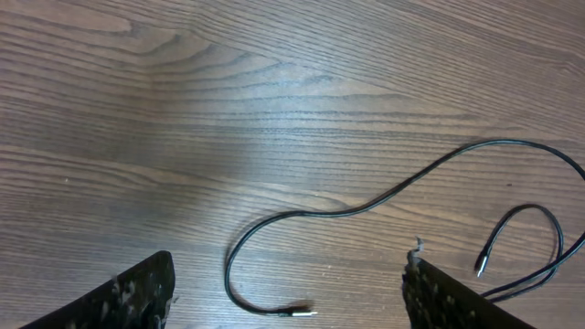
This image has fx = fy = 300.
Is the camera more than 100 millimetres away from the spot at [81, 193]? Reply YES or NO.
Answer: YES
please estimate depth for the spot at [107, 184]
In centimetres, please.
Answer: 26.6 centimetres
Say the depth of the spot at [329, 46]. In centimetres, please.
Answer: 29.1 centimetres
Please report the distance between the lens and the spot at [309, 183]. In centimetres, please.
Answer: 31.2 centimetres
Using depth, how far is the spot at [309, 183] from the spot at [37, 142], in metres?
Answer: 0.244 metres
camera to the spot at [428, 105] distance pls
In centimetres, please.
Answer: 32.9 centimetres
